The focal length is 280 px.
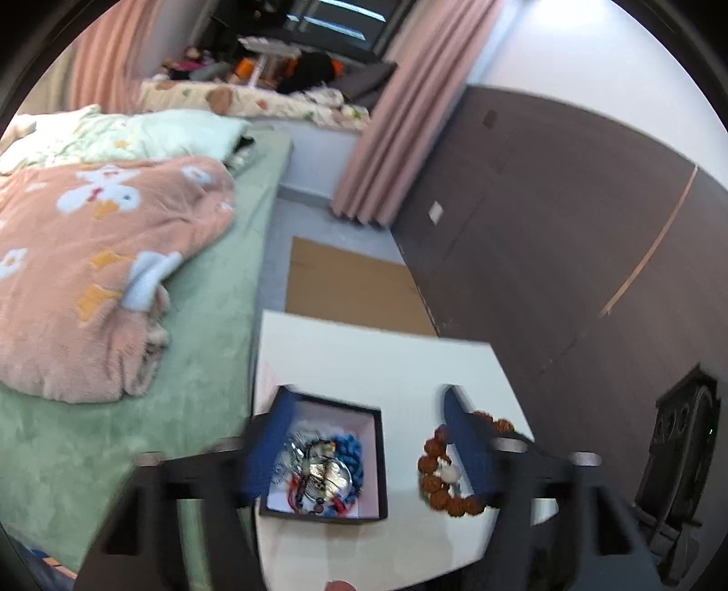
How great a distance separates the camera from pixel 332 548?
19.7 cm

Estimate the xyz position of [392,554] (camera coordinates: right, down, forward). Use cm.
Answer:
(2.7, 24.3, 20.8)

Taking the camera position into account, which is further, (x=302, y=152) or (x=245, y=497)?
(x=302, y=152)

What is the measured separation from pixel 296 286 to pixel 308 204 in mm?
843

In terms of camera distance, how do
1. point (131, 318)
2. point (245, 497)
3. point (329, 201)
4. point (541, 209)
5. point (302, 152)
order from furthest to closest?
point (329, 201), point (302, 152), point (541, 209), point (131, 318), point (245, 497)

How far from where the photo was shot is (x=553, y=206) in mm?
747

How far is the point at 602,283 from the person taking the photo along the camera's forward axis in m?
0.577

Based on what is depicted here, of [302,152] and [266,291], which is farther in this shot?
[302,152]

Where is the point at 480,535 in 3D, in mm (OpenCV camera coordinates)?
(141, 271, 246)

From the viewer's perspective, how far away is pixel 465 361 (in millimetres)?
476

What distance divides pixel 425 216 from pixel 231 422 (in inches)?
58.86

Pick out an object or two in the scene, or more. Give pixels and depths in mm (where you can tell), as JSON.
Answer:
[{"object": "dark wall", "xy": [568, 227], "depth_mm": 696}, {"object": "pink blanket", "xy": [91, 273]}, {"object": "brown walnut-bead bracelet", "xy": [443, 463]}, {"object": "black jewelry box", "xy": [379, 459], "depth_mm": 239}, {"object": "white table", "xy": [364, 359], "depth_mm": 392}, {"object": "green sheet", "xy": [205, 346], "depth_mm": 300}]

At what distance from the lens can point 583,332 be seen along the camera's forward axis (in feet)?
2.049

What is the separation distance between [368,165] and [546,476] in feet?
5.427

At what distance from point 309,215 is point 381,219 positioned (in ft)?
1.536

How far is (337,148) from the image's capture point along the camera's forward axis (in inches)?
58.04

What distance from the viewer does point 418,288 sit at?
4.809 ft

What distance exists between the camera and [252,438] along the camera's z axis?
0.081 meters
